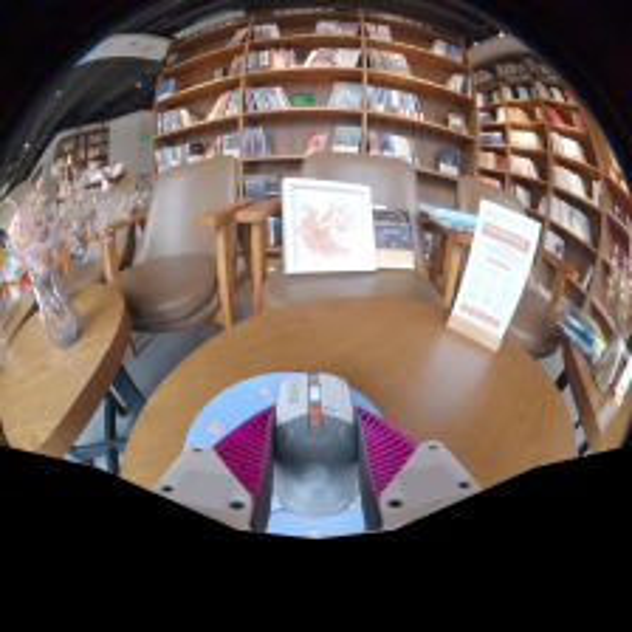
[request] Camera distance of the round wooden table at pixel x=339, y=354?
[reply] Close to 0.317 metres.
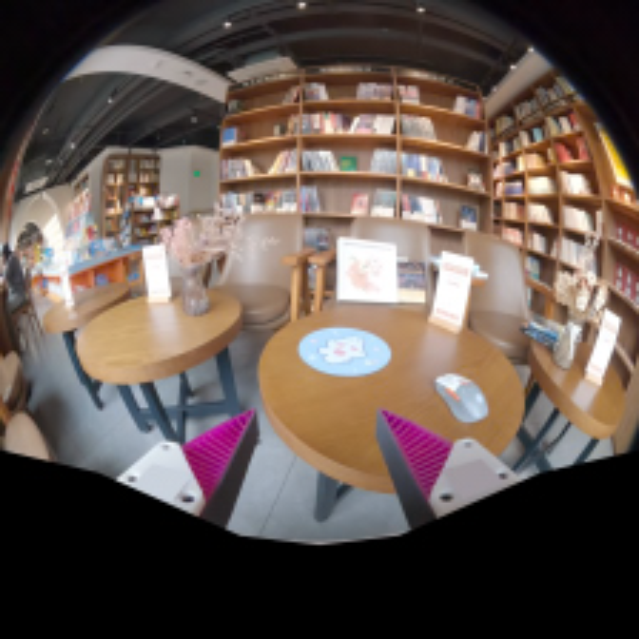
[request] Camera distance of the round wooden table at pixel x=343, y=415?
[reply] Close to 0.369 metres.
